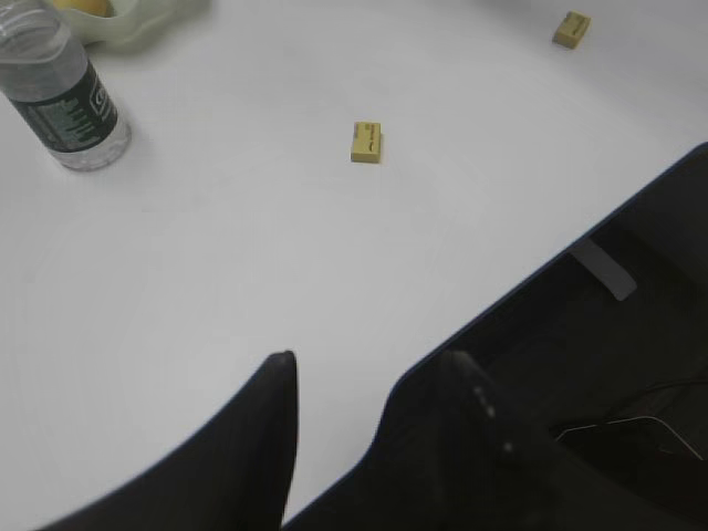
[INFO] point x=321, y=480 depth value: 30.8cm
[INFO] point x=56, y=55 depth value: 34.6cm
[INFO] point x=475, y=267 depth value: 37.3cm
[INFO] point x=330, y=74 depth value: 47.2cm
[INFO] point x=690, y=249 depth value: 104.1cm
